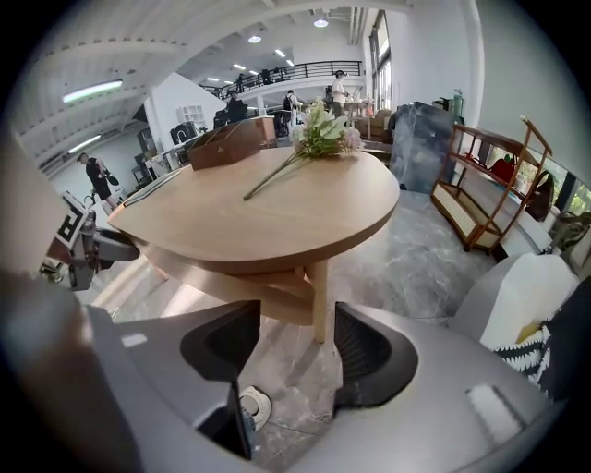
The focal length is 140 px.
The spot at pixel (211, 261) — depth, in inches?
approximately 3.4 in
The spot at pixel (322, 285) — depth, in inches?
approximately 8.4 in
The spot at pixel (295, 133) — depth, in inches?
approximately 11.3 in
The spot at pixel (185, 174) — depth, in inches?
approximately 15.2 in
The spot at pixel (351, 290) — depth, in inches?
approximately 19.4 in
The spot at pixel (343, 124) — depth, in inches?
approximately 8.7 in
